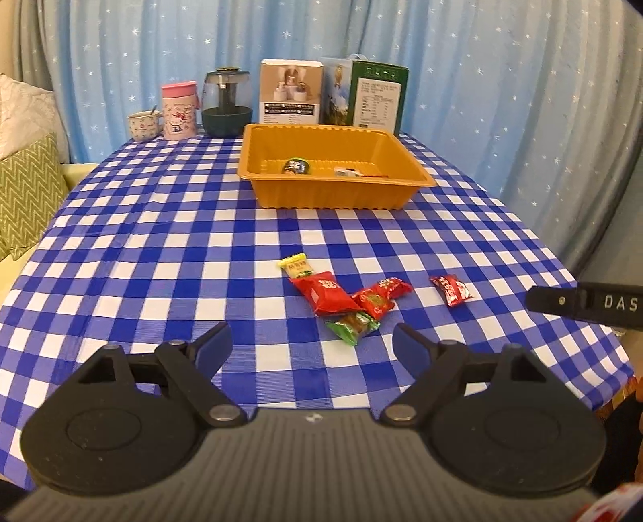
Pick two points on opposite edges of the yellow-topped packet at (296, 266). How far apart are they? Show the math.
Physical span ~ 2.7 cm
Edges: (284, 271), (308, 262)
Span in pixels = sqrt((308 - 284)**2 + (271 - 262)**2) = 26 px
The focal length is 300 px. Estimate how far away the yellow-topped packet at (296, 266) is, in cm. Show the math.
Distance from the camera = focal length * physical span / span in pixels = 300 * 2.7 / 26 = 31.2 cm
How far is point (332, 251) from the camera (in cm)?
35.2
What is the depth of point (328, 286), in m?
0.267
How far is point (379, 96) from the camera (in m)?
0.536
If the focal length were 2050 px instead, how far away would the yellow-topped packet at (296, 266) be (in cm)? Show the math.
Distance from the camera = focal length * physical span / span in pixels = 2050 * 2.7 / 26 = 212.9 cm
